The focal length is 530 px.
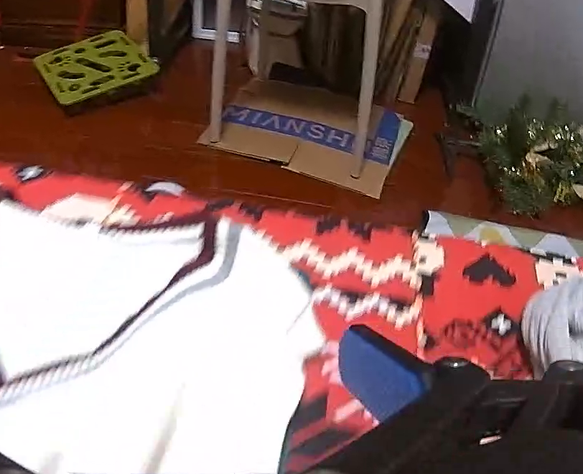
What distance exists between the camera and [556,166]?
4.115 feet

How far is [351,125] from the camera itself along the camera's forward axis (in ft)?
4.521

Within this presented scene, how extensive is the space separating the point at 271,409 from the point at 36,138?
1217 mm

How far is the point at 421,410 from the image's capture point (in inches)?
3.13

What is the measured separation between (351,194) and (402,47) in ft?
1.695

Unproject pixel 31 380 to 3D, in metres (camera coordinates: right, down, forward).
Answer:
(-0.129, 0.076, 0.244)

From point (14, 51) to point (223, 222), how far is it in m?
1.604

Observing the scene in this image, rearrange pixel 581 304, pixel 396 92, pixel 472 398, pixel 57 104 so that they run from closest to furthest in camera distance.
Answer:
pixel 472 398
pixel 581 304
pixel 57 104
pixel 396 92

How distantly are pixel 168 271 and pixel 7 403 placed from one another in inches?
4.82

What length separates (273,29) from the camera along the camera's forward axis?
4.791 feet

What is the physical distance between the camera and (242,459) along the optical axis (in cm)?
23.4

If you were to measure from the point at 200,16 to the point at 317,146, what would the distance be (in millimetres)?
744

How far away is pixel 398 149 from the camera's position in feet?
4.431

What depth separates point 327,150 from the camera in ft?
4.272

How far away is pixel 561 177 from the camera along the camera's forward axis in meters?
1.251

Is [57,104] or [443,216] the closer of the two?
[443,216]

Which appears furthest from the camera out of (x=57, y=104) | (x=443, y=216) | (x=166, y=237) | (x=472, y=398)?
(x=57, y=104)

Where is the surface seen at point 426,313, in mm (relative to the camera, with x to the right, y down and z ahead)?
(86, 48, 327)

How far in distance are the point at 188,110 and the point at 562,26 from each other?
3.466ft

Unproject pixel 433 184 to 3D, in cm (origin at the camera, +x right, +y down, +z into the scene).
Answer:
(35.1, -12.1, 127.5)

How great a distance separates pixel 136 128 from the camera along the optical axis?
4.266ft

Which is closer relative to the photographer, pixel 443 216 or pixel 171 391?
pixel 171 391

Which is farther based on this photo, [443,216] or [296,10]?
[296,10]
